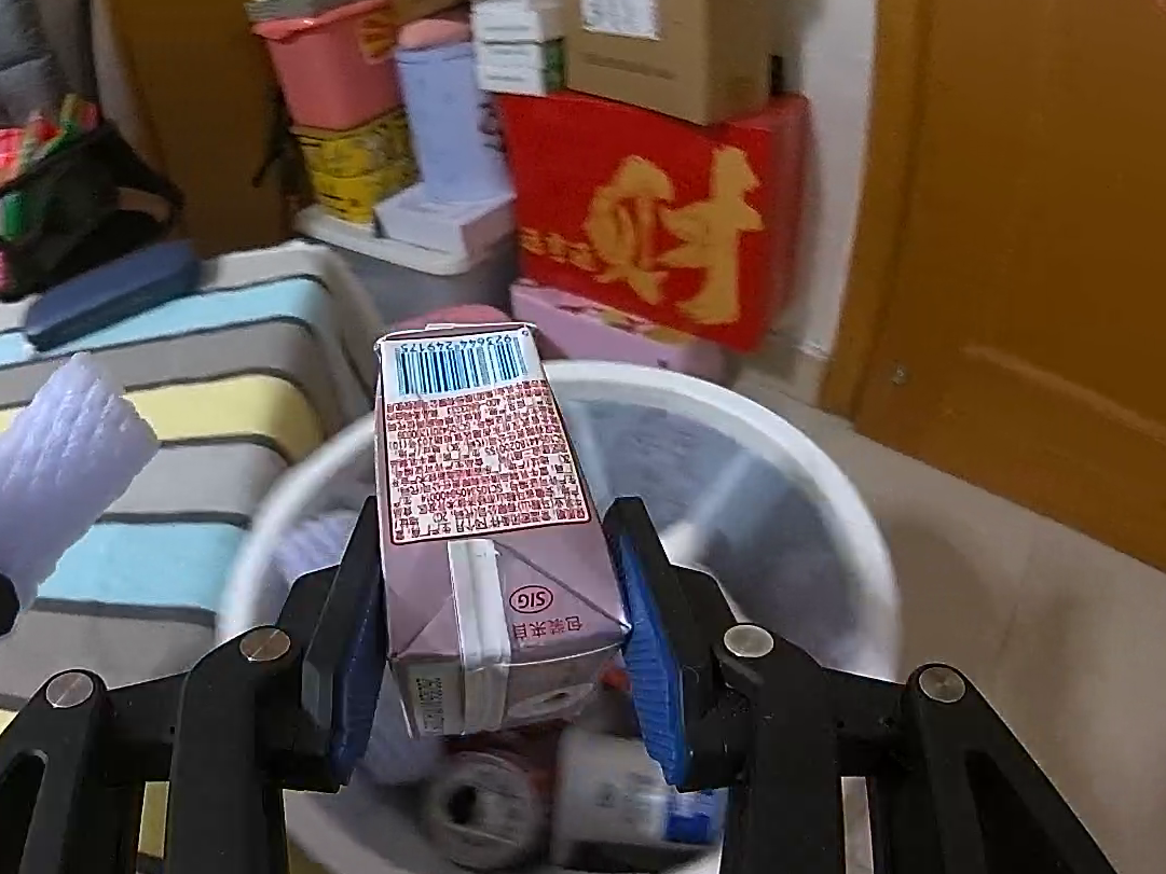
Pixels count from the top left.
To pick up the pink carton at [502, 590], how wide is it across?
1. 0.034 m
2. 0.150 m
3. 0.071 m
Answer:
1. 0.034 m
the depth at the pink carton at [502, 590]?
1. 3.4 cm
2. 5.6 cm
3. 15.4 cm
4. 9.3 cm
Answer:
4. 9.3 cm
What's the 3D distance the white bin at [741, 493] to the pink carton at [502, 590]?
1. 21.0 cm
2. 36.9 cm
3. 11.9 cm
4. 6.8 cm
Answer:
1. 21.0 cm
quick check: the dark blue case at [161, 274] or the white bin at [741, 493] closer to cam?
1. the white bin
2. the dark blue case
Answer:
1. the white bin
